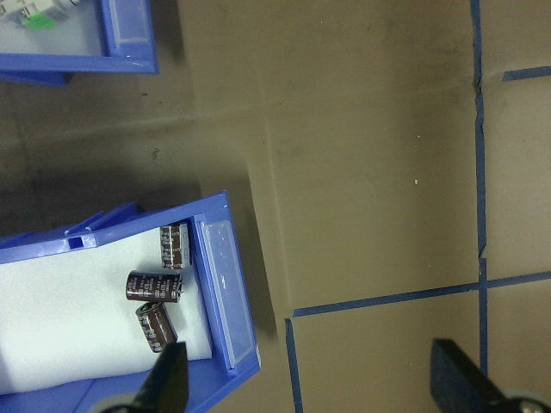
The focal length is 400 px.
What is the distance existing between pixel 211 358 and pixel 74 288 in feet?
0.537

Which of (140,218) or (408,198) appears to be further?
(408,198)

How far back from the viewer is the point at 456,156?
44.3cm

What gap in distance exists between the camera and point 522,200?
1.500ft

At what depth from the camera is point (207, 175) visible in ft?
1.422

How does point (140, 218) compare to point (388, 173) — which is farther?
point (388, 173)

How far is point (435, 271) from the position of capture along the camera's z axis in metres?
0.470

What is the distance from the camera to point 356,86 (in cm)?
42.2

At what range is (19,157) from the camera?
420 millimetres

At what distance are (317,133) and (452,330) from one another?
0.294 metres

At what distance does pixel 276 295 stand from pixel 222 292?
0.304ft

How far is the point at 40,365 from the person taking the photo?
0.431 m

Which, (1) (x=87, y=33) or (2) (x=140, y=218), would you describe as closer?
(2) (x=140, y=218)

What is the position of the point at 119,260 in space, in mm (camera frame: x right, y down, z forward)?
(-167, 57, 417)

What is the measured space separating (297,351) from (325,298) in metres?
0.076

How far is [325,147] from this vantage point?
1.422ft

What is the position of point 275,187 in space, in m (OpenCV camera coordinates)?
(-0.004, -0.021, 0.440)

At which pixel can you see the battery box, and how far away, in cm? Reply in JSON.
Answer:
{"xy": [225, 285], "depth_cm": 39.4}
